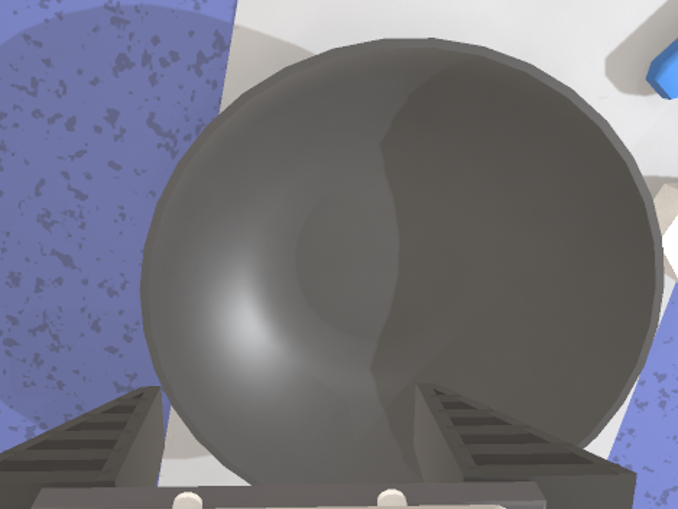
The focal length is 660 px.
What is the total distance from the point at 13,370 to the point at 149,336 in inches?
4.20

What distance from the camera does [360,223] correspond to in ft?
0.92

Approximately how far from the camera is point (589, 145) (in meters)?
0.23

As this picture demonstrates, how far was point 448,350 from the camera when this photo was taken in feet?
0.98

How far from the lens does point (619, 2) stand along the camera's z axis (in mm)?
261

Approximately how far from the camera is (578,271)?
0.882 feet

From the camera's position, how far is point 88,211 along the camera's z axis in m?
0.28

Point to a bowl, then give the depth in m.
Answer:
(398, 261), 0.287 m

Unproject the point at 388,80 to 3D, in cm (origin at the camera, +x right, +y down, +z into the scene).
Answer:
(1.8, -6.3, 23.7)

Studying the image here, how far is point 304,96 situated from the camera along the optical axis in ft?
0.77

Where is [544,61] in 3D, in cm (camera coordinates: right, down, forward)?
(8.3, -7.8, 26.7)

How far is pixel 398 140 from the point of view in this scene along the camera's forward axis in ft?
0.88

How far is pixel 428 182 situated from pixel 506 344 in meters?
0.08
